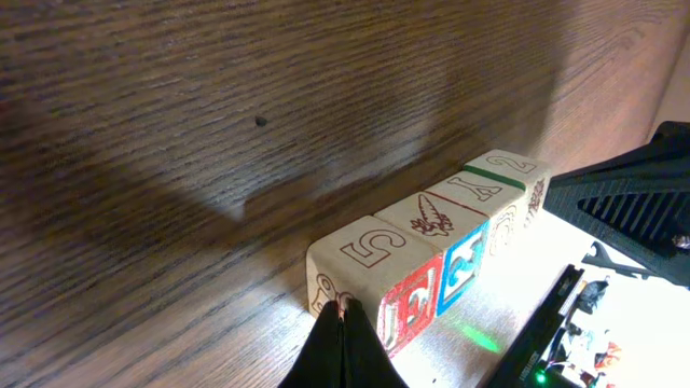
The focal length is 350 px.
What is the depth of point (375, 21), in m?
0.098
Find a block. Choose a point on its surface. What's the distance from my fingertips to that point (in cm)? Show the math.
Where the fingertips would meet: at (342, 318), depth ~ 9.5 cm
Block: at (372, 264), depth ~ 10.1 cm
Ahead = object depth - fingertip depth = 10.1 - 9.5 = 0.6 cm
Right of the fingertips ~ 0.9 cm
Down from the fingertips ~ -1.4 cm
Total distance = sqrt(ahead**2 + right**2 + down**2) = sqrt(0.6**2 + 0.9**2 + (-1.4)**2) = 1.8 cm
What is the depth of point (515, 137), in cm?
19.6
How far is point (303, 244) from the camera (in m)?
0.108
